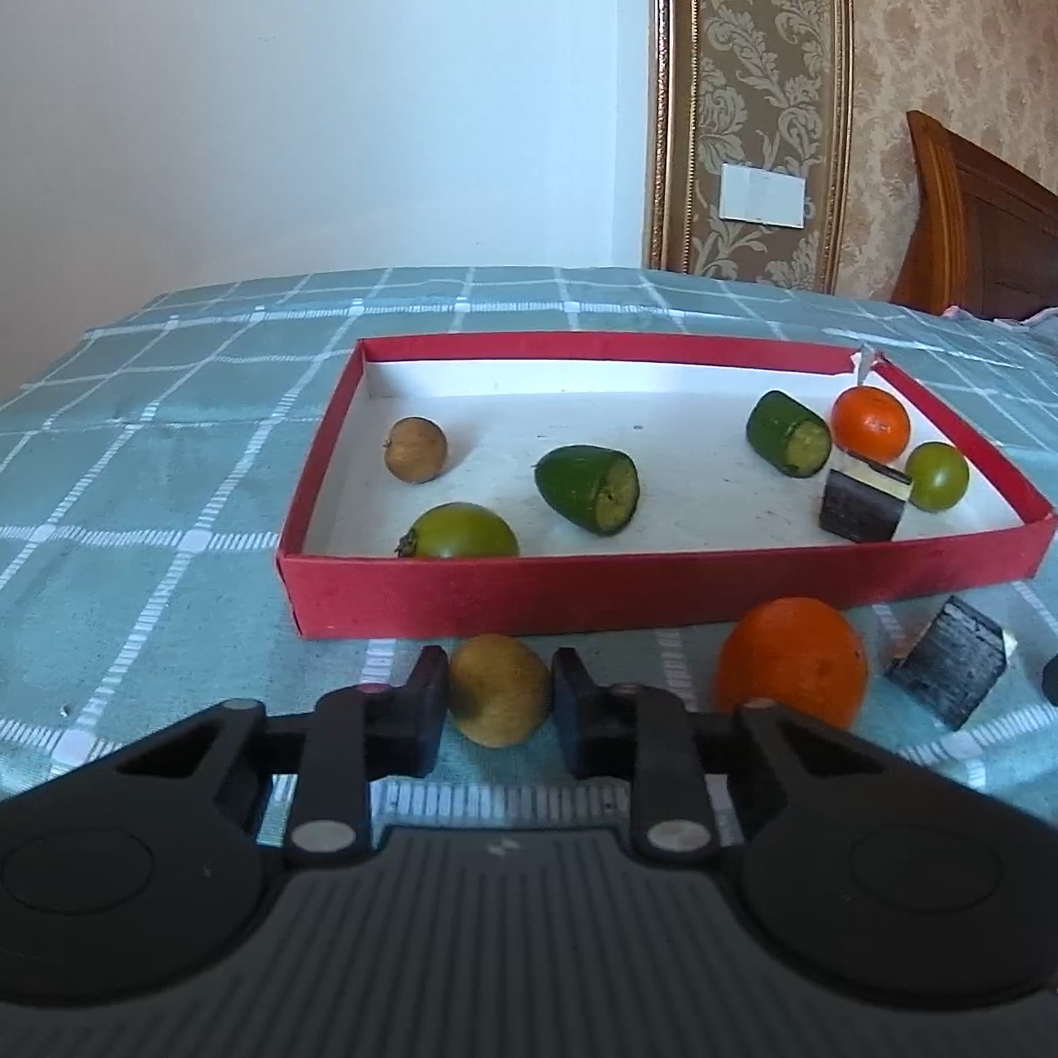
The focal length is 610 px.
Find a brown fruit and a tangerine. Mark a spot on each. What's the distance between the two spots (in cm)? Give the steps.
Brown fruit: pixel (417, 450), depth ≈ 23.7 cm
Tangerine: pixel (871, 421), depth ≈ 26.0 cm
Gap across the image ≈ 21.8 cm
Depth gap = 26.0 − 23.7 = 2.3 cm
Straight-line distance = √(gap across the image² + depth gap²) = √(21.8² + 2.3²) = 21.9 cm
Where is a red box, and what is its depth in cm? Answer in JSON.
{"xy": [666, 587], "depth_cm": 16.9}
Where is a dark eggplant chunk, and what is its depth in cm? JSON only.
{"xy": [946, 672], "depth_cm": 13.6}
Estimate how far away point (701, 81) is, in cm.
66.6
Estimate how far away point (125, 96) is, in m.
0.552
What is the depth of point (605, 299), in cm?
50.9
